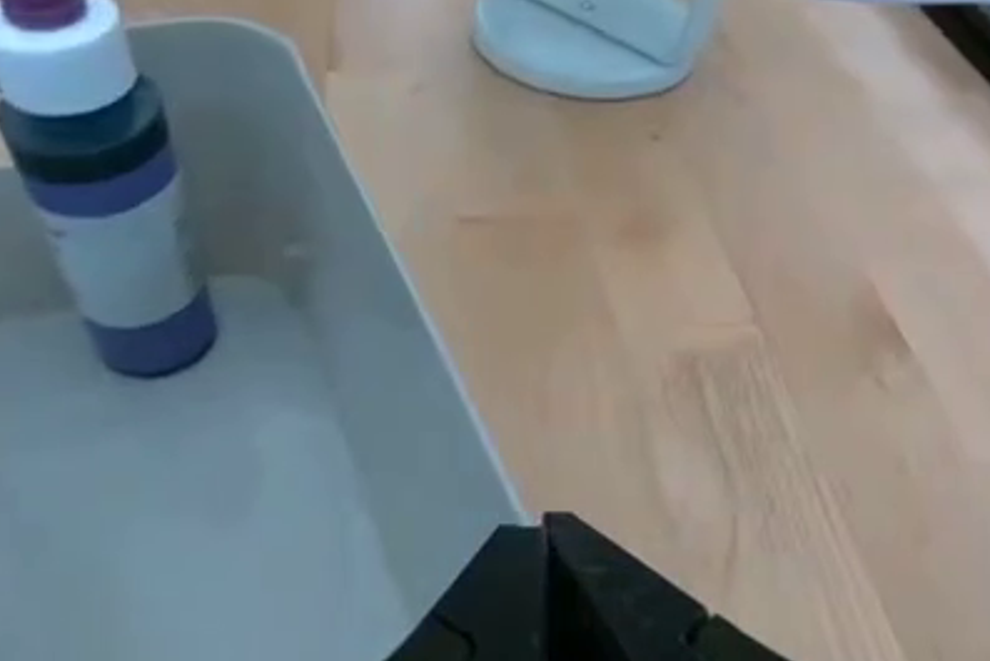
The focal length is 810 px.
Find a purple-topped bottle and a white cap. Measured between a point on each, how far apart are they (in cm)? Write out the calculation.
Purple-topped bottle: pixel (86, 128), depth ≈ 17.7 cm
White cap: pixel (63, 68), depth ≈ 16.7 cm
Gap across the image ≈ 0.9 cm
Depth gap = 17.7 - 16.7 = 1.0 cm
Distance = √(gap across the image² + depth gap²) = √(0.9² + 1.0²) = 1.3 cm
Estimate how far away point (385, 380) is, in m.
0.182
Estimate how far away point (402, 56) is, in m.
0.344
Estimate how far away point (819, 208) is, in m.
0.295
